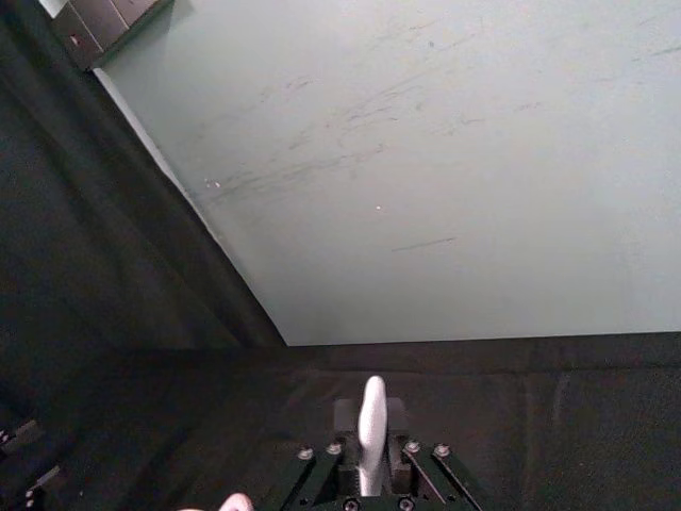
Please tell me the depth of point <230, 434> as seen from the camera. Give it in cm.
47.3 cm
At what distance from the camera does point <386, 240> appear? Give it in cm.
78.4 cm
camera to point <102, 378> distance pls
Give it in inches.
30.5 in
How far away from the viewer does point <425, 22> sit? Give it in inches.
21.7 in
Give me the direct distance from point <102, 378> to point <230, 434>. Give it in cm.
43.9 cm
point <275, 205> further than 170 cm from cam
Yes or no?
No
